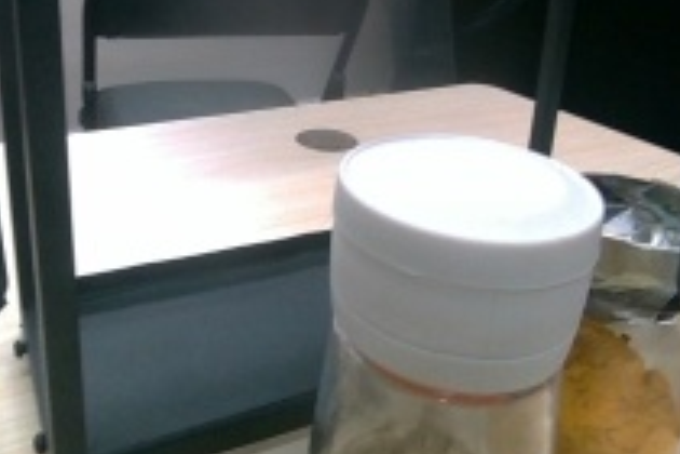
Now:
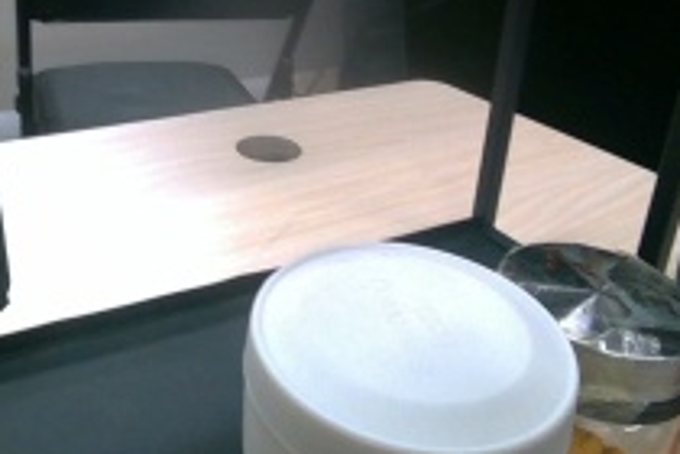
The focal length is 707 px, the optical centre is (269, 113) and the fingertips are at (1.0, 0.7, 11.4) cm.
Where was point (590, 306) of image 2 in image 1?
[626, 215]
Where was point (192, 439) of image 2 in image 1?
[269, 361]
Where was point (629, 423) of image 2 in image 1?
[662, 312]
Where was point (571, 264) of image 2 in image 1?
[610, 187]
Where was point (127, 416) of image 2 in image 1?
[212, 341]
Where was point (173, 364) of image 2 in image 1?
[249, 303]
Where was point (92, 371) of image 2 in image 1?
[178, 306]
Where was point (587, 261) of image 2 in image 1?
[624, 186]
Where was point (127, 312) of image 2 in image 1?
[207, 260]
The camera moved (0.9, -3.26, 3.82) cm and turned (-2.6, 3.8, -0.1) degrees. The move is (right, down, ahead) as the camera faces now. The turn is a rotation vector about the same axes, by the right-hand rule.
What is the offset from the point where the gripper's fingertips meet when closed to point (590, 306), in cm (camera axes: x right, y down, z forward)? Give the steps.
Match in image 1: (626, 215)
Lens distortion: small
With the camera's turn undone = (626, 215) rotated by (2.6, -3.8, 0.1) degrees = (567, 180)
Shift in y = 180 - 306 = -126 px
Pixels from centre = 180 - 113 = 67 px
Depth = (focal length × move down - pixels from centre × move ahead) / shift = (707 × (-3.26) - 67 × 3.82) / (-126) = (-2304.82 - 255.94) / (-126) = -2560.76 / (-126) = 20.3 cm
Right of the camera = (x - centre x) × depth / focal length = (590 - 269) × 20.3 / 707 = 9.2 cm
Down from the camera = (y - centre y) × depth / focal length = (306 - 113) × 20.3 / 707 = 5.5 cm
From the fingertips = (right, down, depth) - fingertips = (9.2, 5.5, 20.3) - (1.0, 0.7, 11.4) = (8.2, 4.8, 8.9) cm
Between the fingers? no
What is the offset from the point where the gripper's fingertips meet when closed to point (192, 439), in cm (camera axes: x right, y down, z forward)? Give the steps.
Match in image 1: (269, 361)
Lens distortion: small
With the camera's turn undone = (269, 361) rotated by (2.6, -3.8, 0.1) degrees = (222, 326)
Shift in y = 326 - 439 = -113 px
Pixels from centre = 326 - 113 = 213 px
Depth = (focal length × move down - pixels from centre × move ahead) / shift = (707 × (-3.26) - 213 × 3.82) / (-113) = (-2304.82 - 813.66) / (-113) = -3118.48 / (-113) = 27.6 cm
Right of the camera = (x - centre x) × depth / focal length = (192 - 269) × 27.6 / 707 = -3.0 cm
Down from the camera = (y - centre y) × depth / focal length = (439 - 113) × 27.6 / 707 = 12.7 cm
From the fingertips = (right, down, depth) - fingertips = (-3.0, 12.7, 27.6) - (1.0, 0.7, 11.4) = (-4.0, 12.0, 16.2) cm
Between the fingers? no
